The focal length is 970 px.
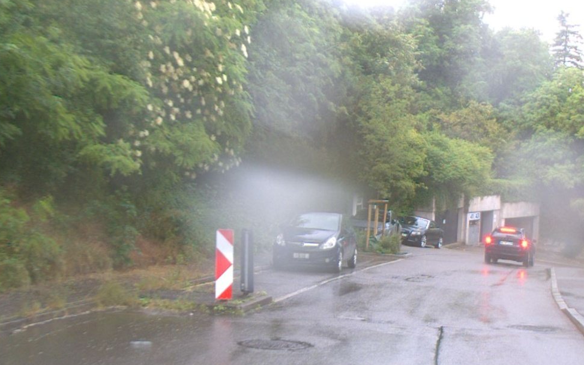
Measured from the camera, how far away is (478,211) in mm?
61735

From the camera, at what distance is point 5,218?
14.6 meters

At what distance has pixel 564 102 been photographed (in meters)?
69.6

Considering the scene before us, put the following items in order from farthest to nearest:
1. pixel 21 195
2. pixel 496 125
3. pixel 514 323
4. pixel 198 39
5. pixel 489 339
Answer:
pixel 496 125, pixel 198 39, pixel 21 195, pixel 514 323, pixel 489 339

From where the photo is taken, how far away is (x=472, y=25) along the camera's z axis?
75.6m

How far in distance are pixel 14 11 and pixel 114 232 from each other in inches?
161

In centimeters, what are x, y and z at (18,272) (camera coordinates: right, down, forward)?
(-391, 124, 1446)

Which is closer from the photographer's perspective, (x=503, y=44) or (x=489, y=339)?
(x=489, y=339)

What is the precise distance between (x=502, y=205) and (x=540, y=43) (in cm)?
1487

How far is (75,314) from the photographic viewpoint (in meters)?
13.3

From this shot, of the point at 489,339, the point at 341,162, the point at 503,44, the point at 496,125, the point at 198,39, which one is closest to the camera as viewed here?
the point at 489,339

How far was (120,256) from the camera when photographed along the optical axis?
18.2 metres

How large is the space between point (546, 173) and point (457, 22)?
14994mm

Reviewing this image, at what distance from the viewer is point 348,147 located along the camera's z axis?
1480 inches

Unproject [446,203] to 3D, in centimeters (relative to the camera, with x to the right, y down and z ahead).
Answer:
(920, 121, 5700)

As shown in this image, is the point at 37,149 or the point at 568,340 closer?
the point at 568,340

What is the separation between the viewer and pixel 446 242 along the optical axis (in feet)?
192

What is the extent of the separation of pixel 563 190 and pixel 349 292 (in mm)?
60381

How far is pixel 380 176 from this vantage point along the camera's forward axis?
3522 centimetres

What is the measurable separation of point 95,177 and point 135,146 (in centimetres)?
93

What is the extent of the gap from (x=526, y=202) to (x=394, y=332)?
56.5 meters

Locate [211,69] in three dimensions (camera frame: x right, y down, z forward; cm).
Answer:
(-156, -209, 1930)
